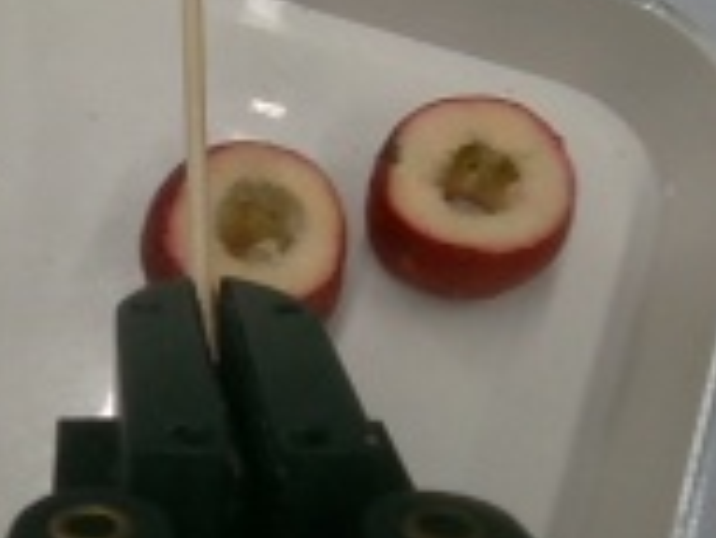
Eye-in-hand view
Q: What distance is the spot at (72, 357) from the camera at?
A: ~15.3cm.
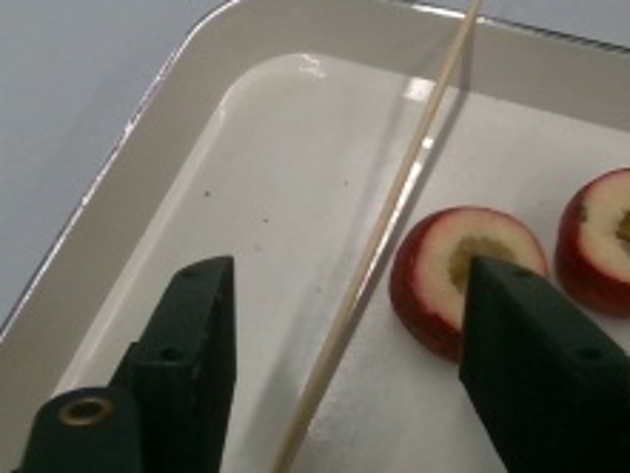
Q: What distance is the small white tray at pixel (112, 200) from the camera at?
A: ~14.2cm.
